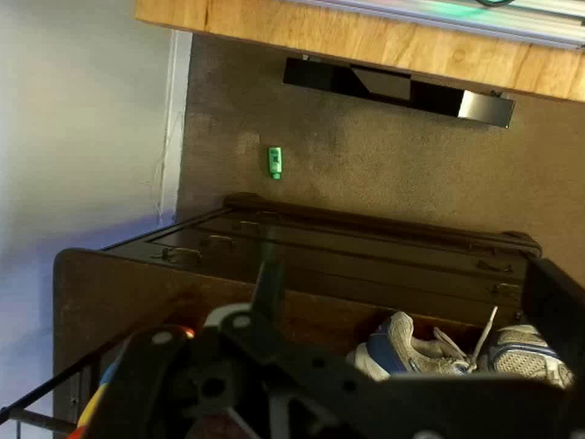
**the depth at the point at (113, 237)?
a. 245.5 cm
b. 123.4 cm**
b. 123.4 cm

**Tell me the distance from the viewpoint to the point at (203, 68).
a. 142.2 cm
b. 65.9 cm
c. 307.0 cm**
a. 142.2 cm

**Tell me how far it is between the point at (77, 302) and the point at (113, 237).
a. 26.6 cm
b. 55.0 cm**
b. 55.0 cm

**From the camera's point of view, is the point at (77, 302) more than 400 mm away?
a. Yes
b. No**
a. Yes

